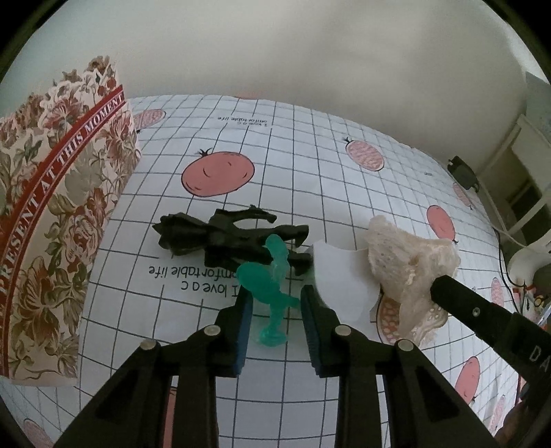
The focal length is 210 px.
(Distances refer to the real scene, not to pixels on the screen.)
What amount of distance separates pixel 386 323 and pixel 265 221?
0.421 ft

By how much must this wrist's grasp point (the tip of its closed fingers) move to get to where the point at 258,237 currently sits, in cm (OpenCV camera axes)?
(-1.0, -3.4, 0.6)

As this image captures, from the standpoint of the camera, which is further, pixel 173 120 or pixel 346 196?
pixel 173 120

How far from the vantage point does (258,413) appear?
0.098 metres

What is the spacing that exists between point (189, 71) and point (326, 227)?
382 millimetres

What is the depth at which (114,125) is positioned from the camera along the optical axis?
0.120 meters

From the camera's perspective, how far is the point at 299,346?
12.7 centimetres

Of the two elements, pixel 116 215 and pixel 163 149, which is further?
pixel 163 149

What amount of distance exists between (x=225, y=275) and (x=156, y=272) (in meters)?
0.051

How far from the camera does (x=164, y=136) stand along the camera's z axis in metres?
0.210

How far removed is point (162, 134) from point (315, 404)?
1.008 feet

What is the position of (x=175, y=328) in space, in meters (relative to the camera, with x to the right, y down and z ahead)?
(-0.064, 0.059, 0.117)

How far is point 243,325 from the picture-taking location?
3.39 inches

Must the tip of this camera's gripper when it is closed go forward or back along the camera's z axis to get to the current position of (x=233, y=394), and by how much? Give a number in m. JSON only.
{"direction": "back", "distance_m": 0.028}

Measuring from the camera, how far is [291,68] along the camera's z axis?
0.287 m

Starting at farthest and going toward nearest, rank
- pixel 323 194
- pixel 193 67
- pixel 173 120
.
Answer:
pixel 193 67 → pixel 173 120 → pixel 323 194

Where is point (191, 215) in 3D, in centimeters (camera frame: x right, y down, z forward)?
(-6.8, -1.8, 16.2)

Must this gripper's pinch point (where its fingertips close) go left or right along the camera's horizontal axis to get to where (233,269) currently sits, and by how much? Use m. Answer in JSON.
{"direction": "left", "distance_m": 0.026}

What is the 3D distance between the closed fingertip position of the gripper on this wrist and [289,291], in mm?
18

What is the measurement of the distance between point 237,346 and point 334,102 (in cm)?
42.3

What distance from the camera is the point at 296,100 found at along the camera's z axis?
34.2 centimetres

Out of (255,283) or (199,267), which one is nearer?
(255,283)

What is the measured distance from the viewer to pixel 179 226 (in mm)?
125

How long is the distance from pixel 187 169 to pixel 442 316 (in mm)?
245

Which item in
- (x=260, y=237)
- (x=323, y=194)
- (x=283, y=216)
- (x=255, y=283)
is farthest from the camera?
(x=323, y=194)

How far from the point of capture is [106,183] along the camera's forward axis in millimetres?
130

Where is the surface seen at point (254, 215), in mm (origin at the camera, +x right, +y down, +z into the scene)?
(-14, -15, 152)
